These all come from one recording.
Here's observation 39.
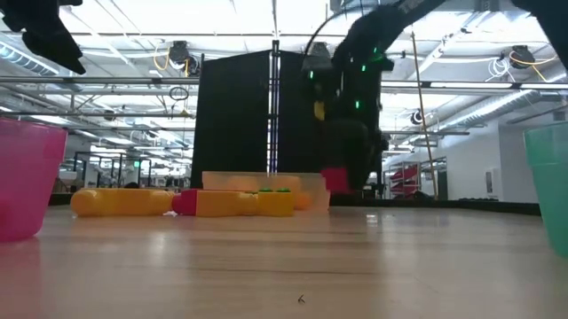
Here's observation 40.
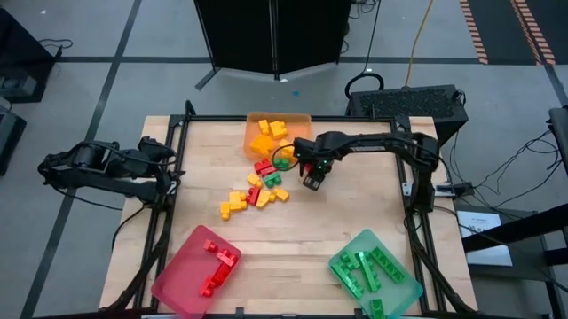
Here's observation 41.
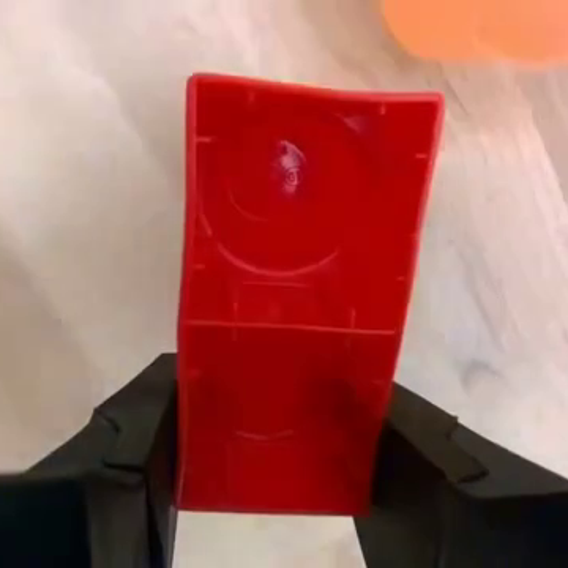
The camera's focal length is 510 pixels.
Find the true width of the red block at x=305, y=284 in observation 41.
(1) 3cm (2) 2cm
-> 1
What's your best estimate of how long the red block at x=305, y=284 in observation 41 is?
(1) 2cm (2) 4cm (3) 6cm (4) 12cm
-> 3
